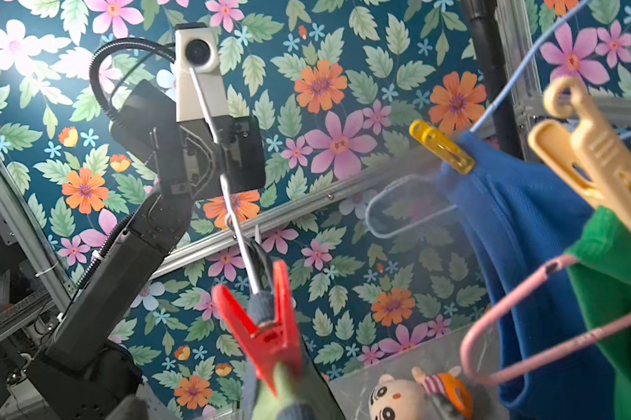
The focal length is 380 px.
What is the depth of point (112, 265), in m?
0.44
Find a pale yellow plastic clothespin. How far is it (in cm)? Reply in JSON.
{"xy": [588, 157], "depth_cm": 13.5}
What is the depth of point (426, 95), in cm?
74.7
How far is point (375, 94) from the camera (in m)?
0.74
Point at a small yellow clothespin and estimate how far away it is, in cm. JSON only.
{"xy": [442, 148], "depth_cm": 26.6}
